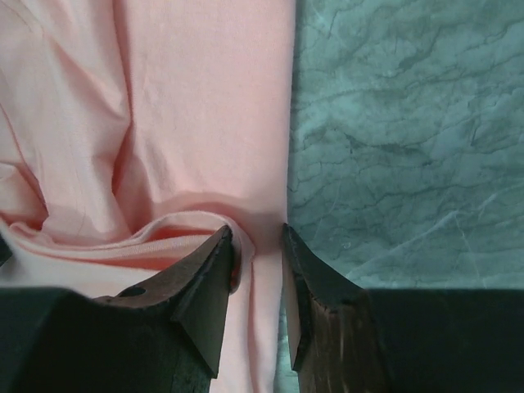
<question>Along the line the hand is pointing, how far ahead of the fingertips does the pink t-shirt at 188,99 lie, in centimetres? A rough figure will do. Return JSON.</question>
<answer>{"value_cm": 3}</answer>
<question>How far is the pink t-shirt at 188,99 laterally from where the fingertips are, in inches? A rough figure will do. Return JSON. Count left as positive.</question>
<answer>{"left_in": 1}</answer>
